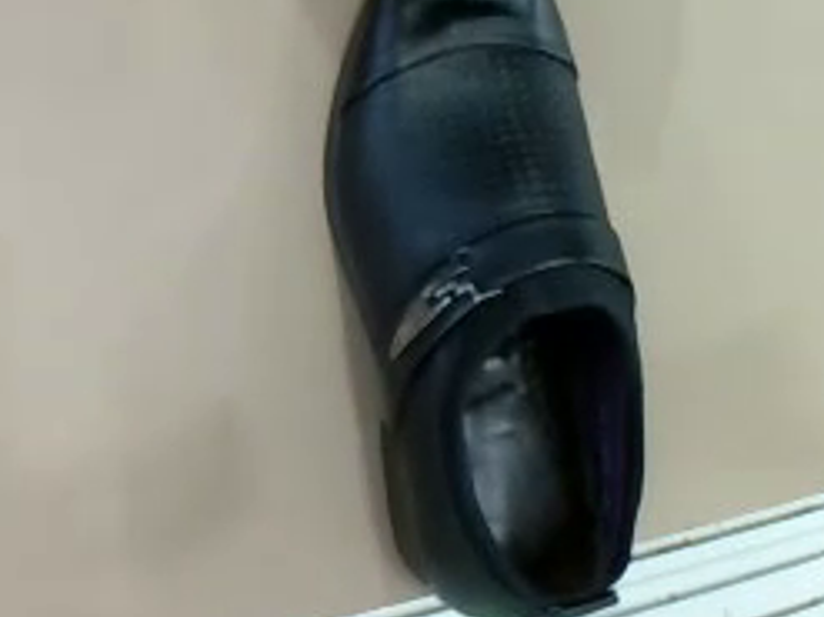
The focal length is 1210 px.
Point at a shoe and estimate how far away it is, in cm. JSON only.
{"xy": [485, 308], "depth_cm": 39.4}
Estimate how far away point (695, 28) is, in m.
0.518
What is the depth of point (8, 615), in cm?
40.8
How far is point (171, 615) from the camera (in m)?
0.434
